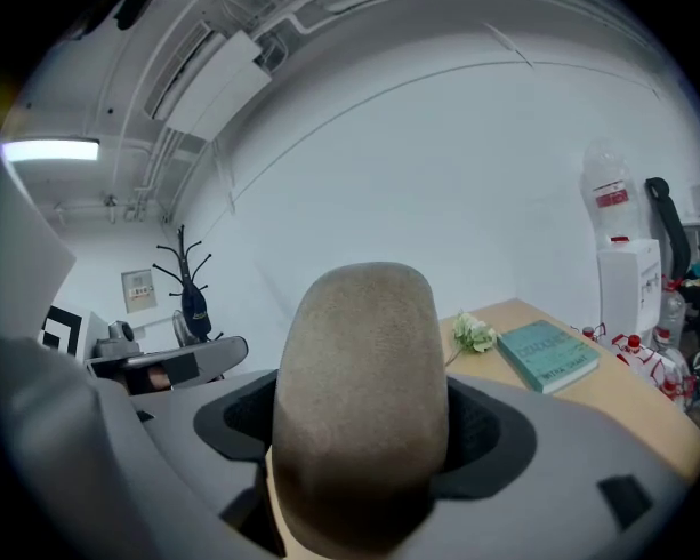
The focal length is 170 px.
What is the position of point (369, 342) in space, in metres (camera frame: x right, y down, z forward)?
(0.008, 0.025, 0.066)

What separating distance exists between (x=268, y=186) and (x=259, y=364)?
1779 millimetres

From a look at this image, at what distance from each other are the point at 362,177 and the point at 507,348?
1.095 metres

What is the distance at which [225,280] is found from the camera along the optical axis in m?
1.738

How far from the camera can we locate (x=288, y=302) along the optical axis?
135.1 centimetres

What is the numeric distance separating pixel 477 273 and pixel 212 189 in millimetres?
2728

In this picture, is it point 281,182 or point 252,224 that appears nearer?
point 281,182

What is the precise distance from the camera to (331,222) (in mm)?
1105

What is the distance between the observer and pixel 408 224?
35.71 inches

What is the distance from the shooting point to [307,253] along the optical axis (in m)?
1.211

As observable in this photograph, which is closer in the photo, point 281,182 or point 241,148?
point 281,182

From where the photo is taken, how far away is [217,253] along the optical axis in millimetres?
1760

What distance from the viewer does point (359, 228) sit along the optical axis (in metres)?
1.031

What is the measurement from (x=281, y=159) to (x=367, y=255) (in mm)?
1111

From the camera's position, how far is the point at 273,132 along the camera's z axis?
1256 millimetres

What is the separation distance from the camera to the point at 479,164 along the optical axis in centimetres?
70.2

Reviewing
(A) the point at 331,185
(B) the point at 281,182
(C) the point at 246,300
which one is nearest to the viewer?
(A) the point at 331,185

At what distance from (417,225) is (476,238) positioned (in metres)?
0.322

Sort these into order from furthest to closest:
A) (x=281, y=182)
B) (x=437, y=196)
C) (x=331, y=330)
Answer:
(x=281, y=182) → (x=437, y=196) → (x=331, y=330)

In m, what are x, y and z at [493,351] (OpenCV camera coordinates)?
(0.454, 0.224, 0.428)

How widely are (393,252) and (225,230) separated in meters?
1.793

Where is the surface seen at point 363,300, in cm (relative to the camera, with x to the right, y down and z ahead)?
(0.6, 0.9, 7.8)

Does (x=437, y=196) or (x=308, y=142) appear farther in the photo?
(x=308, y=142)
